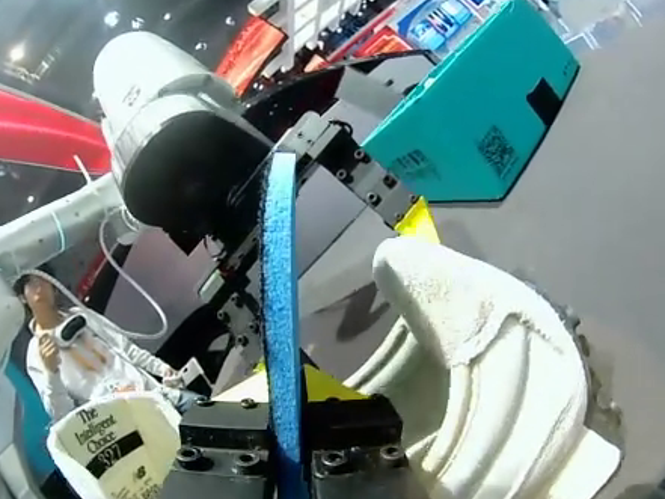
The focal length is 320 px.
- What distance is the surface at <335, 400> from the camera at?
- 87mm
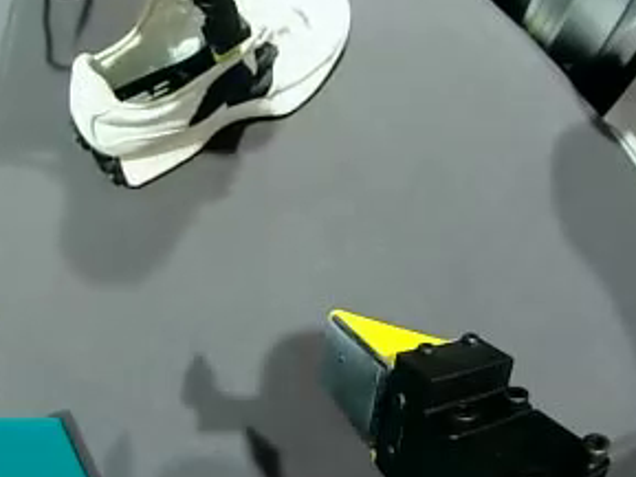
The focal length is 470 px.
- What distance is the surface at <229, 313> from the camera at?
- 363mm
